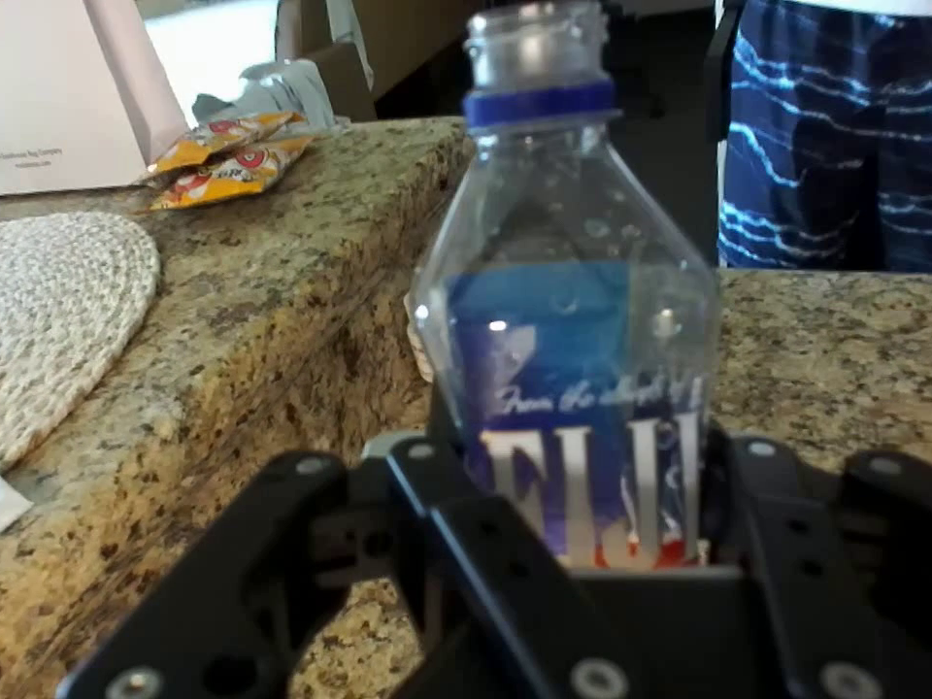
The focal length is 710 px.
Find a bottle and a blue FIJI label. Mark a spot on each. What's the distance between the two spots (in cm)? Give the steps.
Bottle: at (564, 289), depth ≈ 12.2 cm
Blue FIJI label: at (582, 423), depth ≈ 12.5 cm
Gap in the image plane ≈ 2.4 cm
Depth gap = 12.5 − 12.2 = 0.3 cm
Straight-line distance = √(gap in the image plane² + depth gap²) = √(2.4² + 0.3²) = 2.4 cm
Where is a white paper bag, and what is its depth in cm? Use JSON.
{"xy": [33, 74], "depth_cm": 50.5}
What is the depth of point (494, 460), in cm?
12.9
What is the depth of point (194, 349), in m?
0.315
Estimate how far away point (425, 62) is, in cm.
350.3
